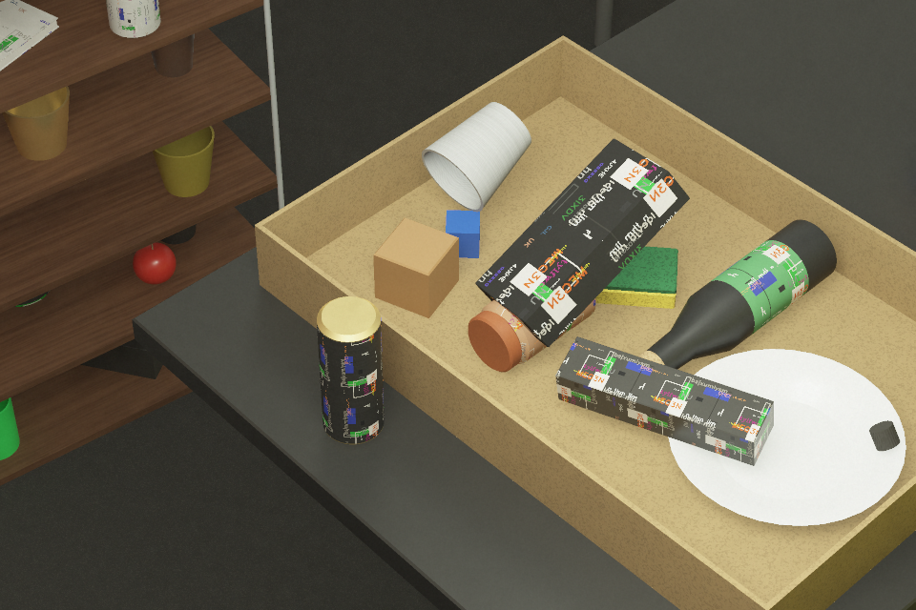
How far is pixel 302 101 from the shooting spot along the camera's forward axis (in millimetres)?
3566

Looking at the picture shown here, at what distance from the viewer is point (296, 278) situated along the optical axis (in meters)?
1.936

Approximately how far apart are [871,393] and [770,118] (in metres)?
0.401

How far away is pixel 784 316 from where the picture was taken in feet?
6.444

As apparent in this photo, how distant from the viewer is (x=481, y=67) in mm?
3631

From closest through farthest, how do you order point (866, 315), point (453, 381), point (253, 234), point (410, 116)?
1. point (453, 381)
2. point (866, 315)
3. point (253, 234)
4. point (410, 116)

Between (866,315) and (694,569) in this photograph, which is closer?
(694,569)

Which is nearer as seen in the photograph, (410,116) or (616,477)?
(616,477)

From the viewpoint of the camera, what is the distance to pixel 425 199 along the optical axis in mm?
2076

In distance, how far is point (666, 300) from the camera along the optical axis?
1.962 metres

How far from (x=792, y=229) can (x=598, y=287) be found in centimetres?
21.0

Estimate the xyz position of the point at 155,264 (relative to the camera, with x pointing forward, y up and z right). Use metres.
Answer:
(2.981, 0.056, -0.418)

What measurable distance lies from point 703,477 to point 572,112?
504 mm

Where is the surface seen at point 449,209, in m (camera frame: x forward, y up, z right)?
(2.066, 0.092, -0.008)

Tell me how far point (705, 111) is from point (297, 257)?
1.623ft

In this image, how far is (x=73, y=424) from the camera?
3.039m

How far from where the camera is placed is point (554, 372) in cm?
191.4
